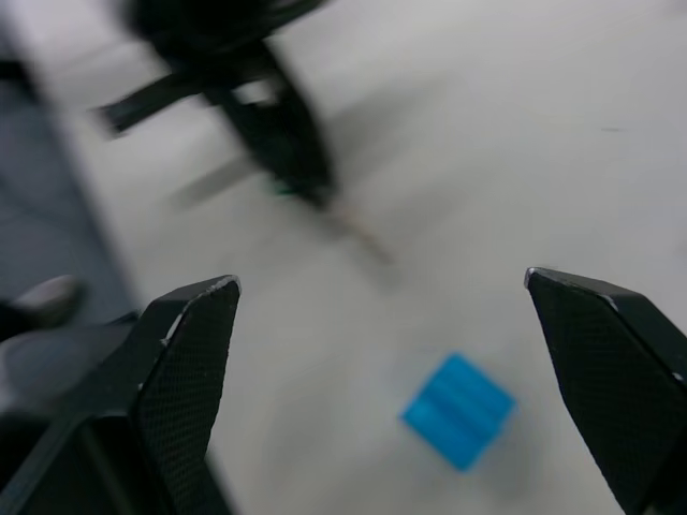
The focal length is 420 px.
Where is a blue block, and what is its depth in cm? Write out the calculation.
Pixel: (458, 412)
Edges: (430, 444), (489, 377)
Apparent size = √((489 - 430)² + (444 - 377)²) = 89 px
Actual size ≈ 3.0 cm
Depth = focal length · actual size / apparent size = 420 · 3.0 / 89 = 14.2 cm
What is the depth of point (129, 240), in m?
0.234
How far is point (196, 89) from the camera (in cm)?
18.6
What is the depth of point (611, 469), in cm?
7.1
